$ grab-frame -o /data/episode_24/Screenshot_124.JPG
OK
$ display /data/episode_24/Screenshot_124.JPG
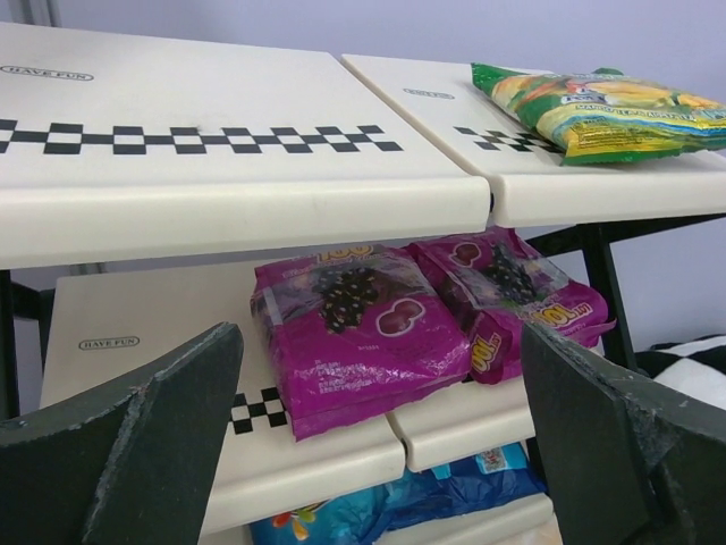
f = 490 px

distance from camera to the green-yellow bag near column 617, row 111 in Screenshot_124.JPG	0.276 meters
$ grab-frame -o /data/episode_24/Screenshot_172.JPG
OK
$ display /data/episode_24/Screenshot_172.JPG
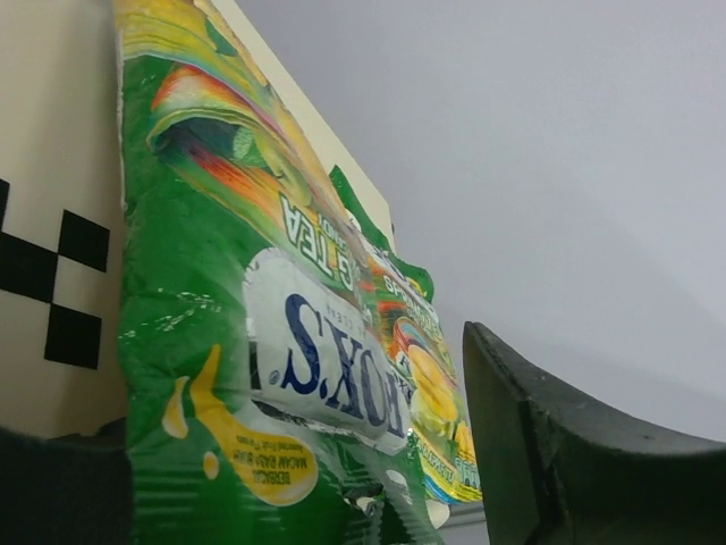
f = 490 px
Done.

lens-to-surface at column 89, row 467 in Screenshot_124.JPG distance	0.072 meters
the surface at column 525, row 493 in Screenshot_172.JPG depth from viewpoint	0.085 meters
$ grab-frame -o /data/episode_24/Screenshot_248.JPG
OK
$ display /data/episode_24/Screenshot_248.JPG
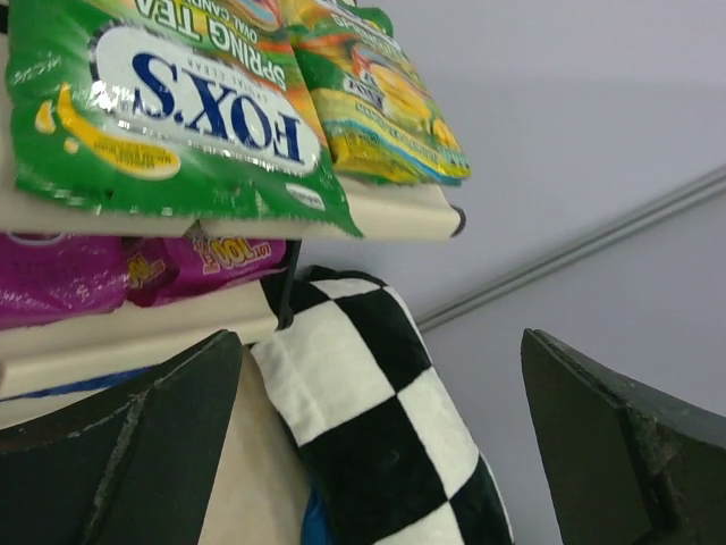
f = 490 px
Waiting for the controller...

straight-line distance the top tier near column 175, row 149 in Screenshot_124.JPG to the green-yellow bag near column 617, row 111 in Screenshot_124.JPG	0.239 meters
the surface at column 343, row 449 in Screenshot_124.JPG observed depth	0.333 meters
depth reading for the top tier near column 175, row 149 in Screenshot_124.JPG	0.214 meters
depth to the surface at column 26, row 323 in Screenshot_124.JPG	0.407 meters
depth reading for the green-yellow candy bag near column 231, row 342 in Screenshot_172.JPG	0.077 meters
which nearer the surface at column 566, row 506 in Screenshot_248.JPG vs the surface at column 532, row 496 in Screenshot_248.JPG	The surface at column 566, row 506 in Screenshot_248.JPG
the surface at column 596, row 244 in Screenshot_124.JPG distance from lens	0.458 meters
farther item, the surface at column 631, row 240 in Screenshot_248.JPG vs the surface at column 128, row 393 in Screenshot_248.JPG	The surface at column 631, row 240 in Screenshot_248.JPG
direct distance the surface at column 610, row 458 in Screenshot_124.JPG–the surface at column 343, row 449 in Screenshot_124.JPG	0.264 meters
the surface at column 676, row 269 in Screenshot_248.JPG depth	0.802 meters
